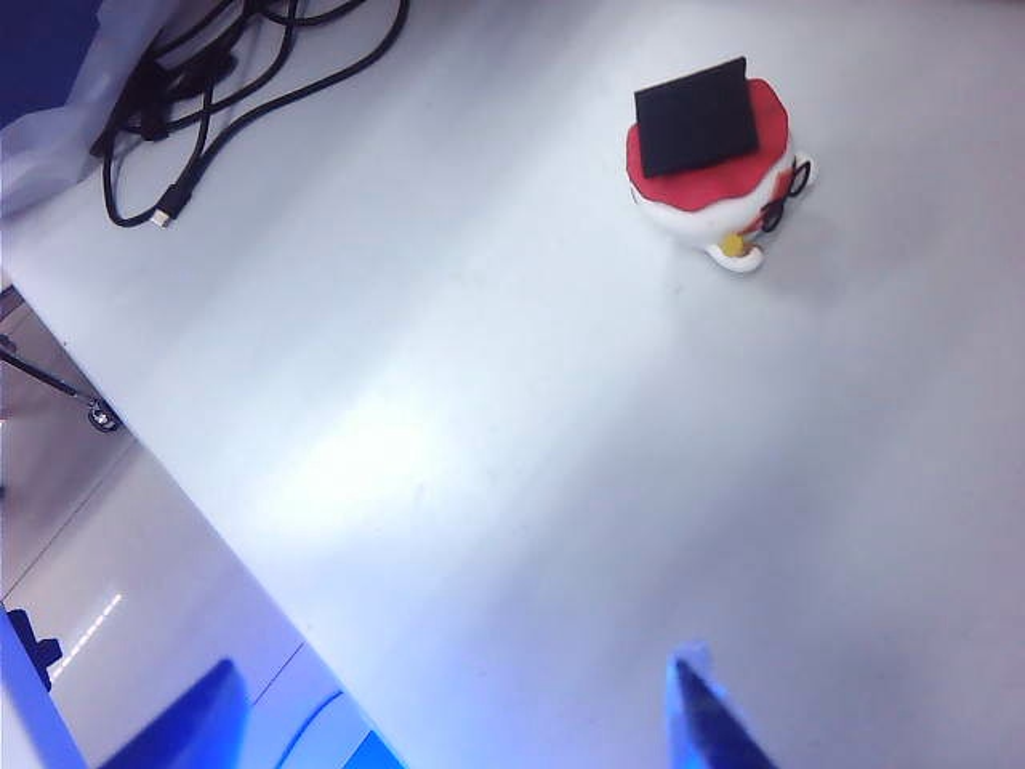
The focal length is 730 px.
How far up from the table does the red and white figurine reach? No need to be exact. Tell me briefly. It stands 5 cm high.
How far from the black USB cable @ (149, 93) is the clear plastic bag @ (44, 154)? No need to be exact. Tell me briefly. Estimated: 7 cm.
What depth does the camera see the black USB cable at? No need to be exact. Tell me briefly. About 45 cm.
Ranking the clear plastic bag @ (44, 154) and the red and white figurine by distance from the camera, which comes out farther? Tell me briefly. The clear plastic bag sits farther back.
